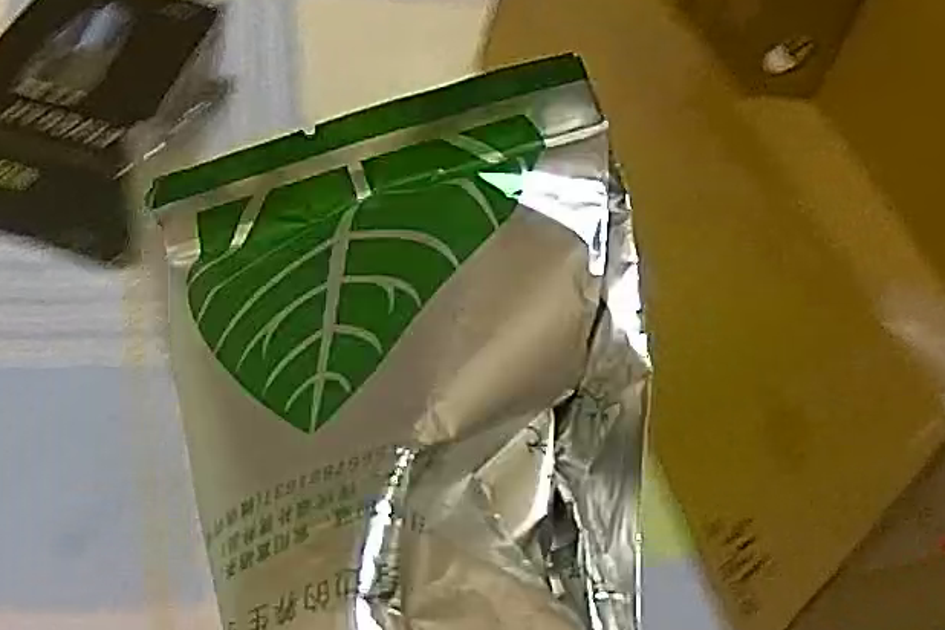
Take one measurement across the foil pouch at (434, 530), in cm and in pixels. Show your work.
Physical size: about 5.3 cm
Endpoints: (208, 553), (636, 510)
Apparent size = sqrt((636 - 208)^2 + (553 - 510)^2) = 430 px
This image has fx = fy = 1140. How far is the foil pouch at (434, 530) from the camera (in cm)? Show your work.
Distance from the camera = focal length * physical size / apparent size = 1140 * 5.3 / 430 = 14.1 cm
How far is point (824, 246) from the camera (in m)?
0.31
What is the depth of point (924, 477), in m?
0.28
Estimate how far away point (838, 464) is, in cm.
30.8
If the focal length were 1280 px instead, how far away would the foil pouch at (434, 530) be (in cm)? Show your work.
Distance from the camera = focal length * physical size / apparent size = 1280 * 5.3 / 430 = 15.8 cm
